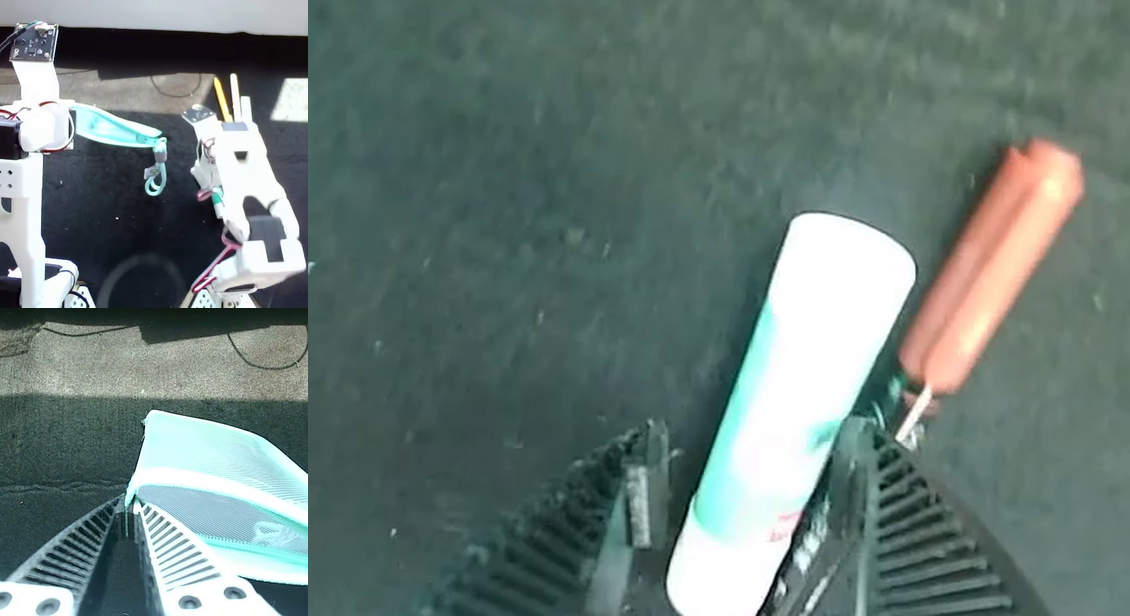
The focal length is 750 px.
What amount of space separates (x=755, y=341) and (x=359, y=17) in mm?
83

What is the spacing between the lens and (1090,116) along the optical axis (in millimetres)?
123

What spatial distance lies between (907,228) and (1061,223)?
26mm

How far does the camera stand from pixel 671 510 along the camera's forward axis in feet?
0.530

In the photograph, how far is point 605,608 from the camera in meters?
0.105

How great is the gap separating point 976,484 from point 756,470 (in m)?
0.048

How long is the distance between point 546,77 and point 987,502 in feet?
0.387

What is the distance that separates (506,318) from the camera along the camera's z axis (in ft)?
0.472

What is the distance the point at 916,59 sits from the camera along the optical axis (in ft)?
0.399

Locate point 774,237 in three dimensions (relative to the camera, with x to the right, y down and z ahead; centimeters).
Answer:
(1.0, -1.3, 13.5)

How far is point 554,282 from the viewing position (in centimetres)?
14.0

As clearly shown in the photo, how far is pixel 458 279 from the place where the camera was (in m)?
0.141

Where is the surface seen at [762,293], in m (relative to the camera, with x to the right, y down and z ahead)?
(0.008, -0.003, 0.139)

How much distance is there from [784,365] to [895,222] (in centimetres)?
3.2

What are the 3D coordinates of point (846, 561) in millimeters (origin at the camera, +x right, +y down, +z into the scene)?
(27, 54, 160)

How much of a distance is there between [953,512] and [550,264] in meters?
0.081

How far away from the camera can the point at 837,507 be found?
0.442ft

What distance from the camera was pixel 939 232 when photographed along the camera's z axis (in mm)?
132
